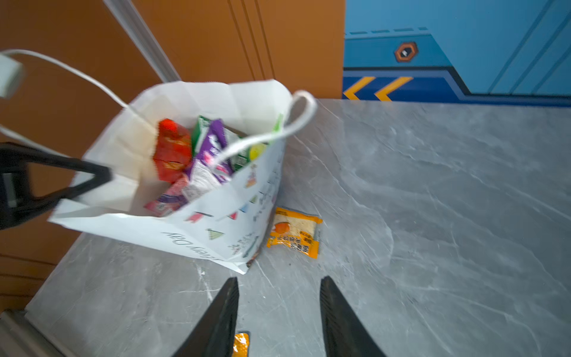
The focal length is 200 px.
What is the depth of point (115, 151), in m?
0.238
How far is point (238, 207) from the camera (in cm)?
21.8
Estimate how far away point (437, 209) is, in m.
0.370
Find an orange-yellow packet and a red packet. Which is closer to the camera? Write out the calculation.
Orange-yellow packet: pixel (294, 228), depth ≈ 39.3 cm
Red packet: pixel (173, 151), depth ≈ 25.7 cm
Depths: 25.7 < 39.3
Answer: red packet
